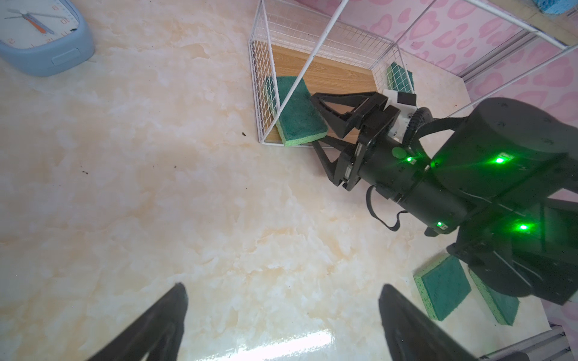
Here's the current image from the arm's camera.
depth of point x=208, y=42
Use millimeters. Depth: 342 mm.
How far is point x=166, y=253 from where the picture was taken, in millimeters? 237 mm, roughly.
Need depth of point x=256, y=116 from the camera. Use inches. Looks like 13.3 in.
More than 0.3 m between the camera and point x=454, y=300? yep
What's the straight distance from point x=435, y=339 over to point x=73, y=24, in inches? About 15.7 in apart.
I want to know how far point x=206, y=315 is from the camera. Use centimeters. Around 23.6 cm.
